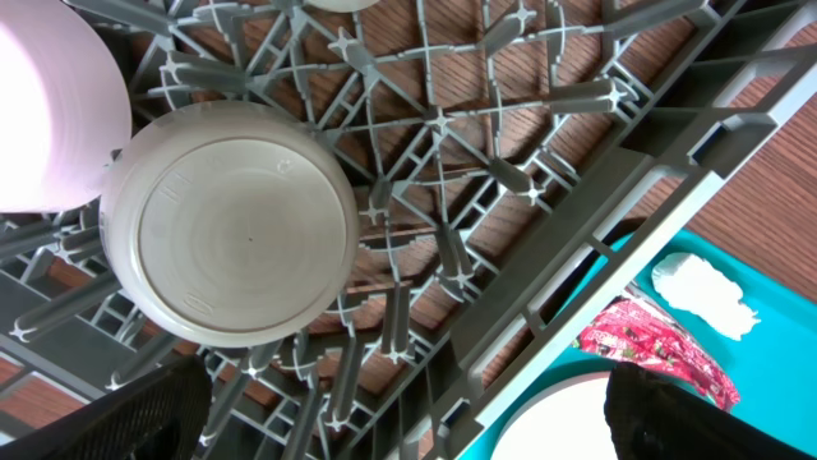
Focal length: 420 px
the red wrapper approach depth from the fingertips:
162 millimeters
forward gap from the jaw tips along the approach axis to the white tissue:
155 millimeters
